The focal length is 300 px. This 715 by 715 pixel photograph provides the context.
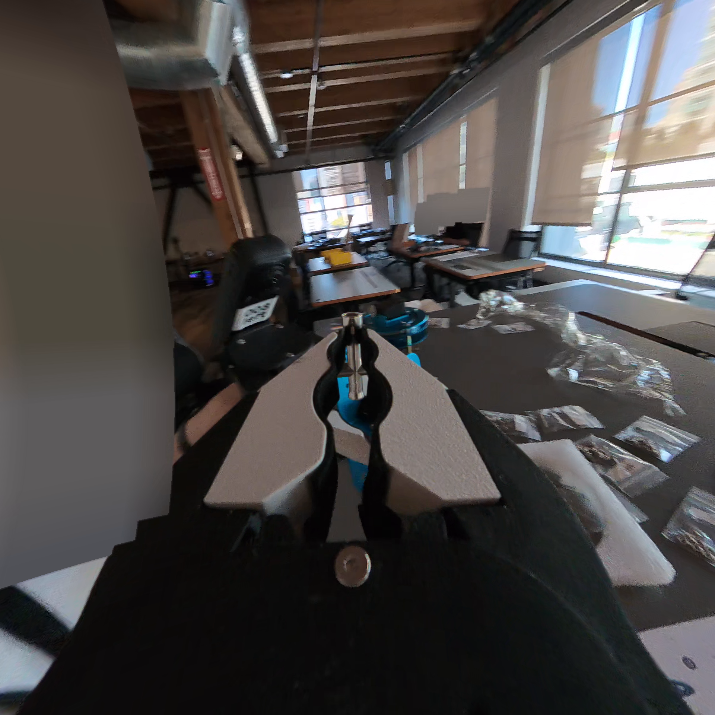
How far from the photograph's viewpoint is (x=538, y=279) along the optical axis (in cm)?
456.6

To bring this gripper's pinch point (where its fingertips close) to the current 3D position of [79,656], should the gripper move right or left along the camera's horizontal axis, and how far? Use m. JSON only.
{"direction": "left", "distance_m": 0.039}

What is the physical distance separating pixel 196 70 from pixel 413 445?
311.2 cm

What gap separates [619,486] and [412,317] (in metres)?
0.316

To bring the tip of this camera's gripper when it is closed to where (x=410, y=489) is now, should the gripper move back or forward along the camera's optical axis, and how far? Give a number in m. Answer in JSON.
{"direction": "back", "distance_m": 0.086}

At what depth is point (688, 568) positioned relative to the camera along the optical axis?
200mm

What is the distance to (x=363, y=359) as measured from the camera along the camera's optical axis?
0.427 feet

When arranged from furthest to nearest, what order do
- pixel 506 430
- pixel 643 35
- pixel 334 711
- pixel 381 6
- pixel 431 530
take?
1. pixel 381 6
2. pixel 643 35
3. pixel 506 430
4. pixel 431 530
5. pixel 334 711

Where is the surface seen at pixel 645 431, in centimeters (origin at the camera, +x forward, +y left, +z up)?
(30.6, -29.4, -7.5)

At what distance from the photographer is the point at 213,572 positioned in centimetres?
4.9

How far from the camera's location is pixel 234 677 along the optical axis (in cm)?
3.9

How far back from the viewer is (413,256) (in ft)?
13.193

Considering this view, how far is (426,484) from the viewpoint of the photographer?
67 mm

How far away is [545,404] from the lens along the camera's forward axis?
36.7cm

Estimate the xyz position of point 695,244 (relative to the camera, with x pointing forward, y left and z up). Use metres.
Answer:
(2.936, -3.304, 1.110)

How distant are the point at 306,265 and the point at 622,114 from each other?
13.052ft

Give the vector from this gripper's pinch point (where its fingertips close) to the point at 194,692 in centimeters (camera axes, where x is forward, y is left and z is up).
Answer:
(-11.5, 1.9, -5.6)

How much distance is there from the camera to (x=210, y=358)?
11.648 ft

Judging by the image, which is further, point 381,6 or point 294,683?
point 381,6

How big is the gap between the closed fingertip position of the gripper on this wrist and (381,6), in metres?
4.911

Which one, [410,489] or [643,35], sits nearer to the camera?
[410,489]

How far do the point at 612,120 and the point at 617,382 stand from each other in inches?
181.80

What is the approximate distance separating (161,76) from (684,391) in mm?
3211

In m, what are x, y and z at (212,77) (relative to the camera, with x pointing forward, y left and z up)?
(2.211, 1.066, 2.063)

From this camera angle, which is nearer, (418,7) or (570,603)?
(570,603)

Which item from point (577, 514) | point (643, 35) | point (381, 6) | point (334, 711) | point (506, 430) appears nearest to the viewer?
point (334, 711)

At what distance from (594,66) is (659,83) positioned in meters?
0.799
